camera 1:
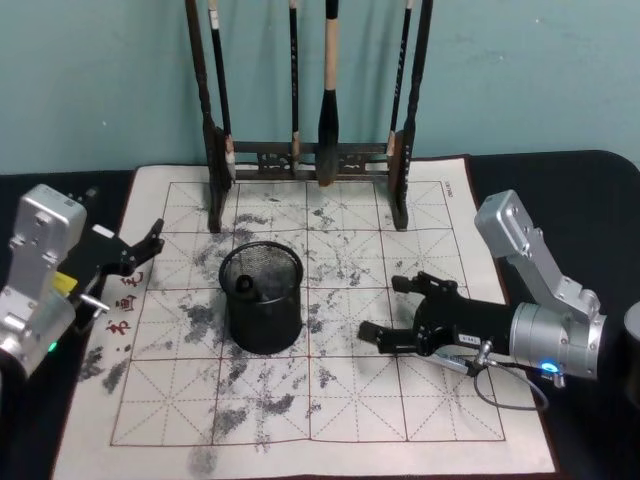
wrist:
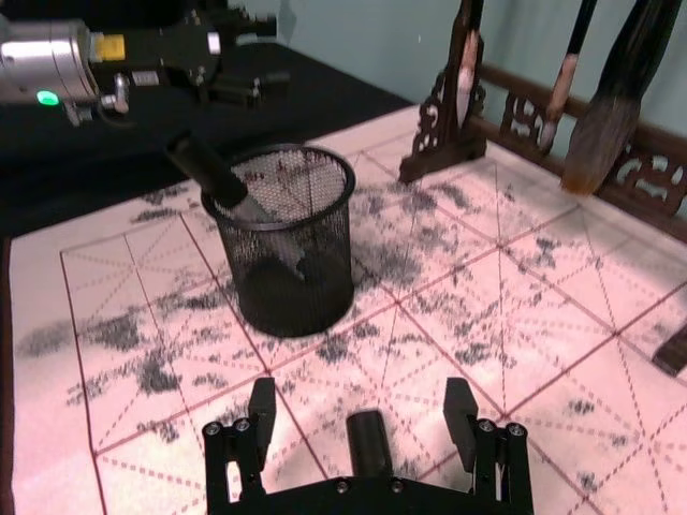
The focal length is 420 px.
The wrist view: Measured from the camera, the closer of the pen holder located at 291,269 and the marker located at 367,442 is the marker.
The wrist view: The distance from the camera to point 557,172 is 12.3in.
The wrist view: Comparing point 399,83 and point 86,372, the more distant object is point 399,83.
